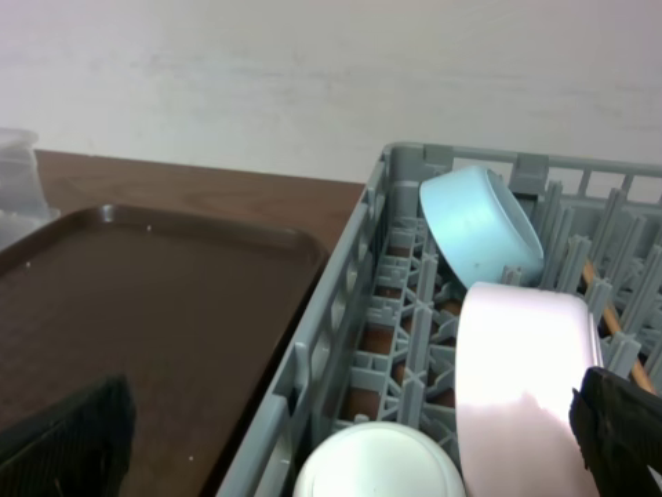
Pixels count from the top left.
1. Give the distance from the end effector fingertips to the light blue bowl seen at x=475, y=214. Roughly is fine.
Around 25 cm.
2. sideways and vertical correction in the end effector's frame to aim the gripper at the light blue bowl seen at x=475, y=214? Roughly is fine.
9 cm right, 4 cm down.
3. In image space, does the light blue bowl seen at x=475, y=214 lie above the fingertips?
Yes.
